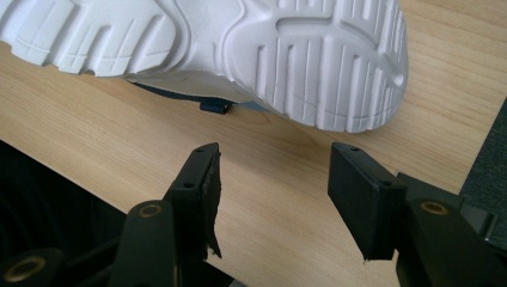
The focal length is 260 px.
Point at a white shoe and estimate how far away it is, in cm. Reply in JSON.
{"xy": [303, 56], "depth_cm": 13.0}
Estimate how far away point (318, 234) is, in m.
0.19
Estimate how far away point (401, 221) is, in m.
0.07
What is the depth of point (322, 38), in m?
0.13
